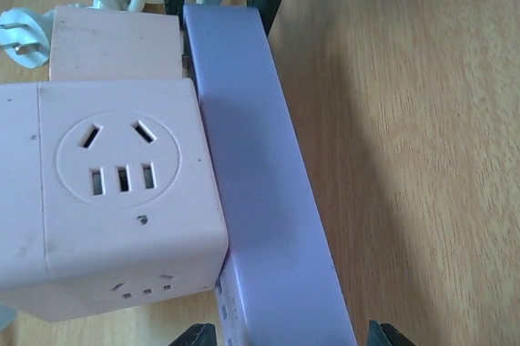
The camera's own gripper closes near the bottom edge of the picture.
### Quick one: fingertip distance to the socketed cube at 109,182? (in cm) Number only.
6.3

